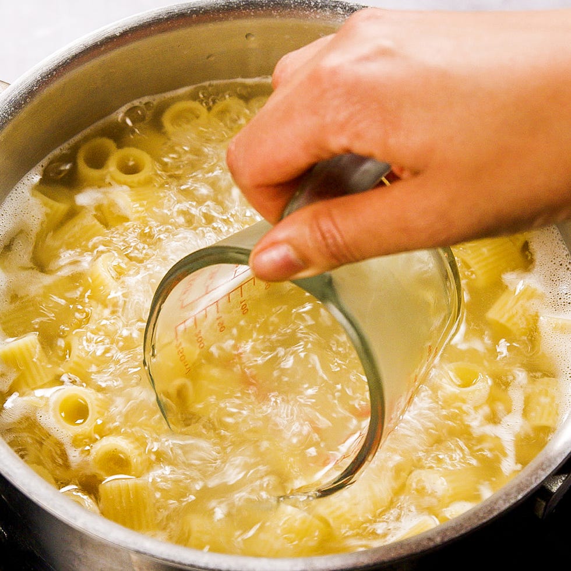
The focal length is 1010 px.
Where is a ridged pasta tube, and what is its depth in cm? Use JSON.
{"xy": [492, 258], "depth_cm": 46.9}
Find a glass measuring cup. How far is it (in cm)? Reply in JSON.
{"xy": [351, 294], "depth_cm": 33.6}
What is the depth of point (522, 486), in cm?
34.0
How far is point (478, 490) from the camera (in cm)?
39.8
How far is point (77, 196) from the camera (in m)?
0.48
